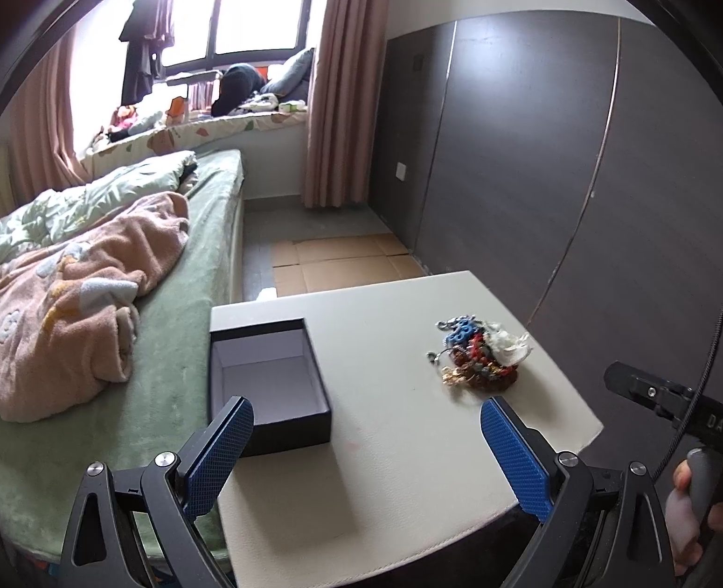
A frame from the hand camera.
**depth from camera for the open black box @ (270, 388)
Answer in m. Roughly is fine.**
0.28

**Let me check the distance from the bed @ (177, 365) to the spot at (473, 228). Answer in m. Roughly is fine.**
0.96

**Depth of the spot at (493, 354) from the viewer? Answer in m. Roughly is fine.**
0.30

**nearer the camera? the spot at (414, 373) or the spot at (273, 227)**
spot at (414, 373)

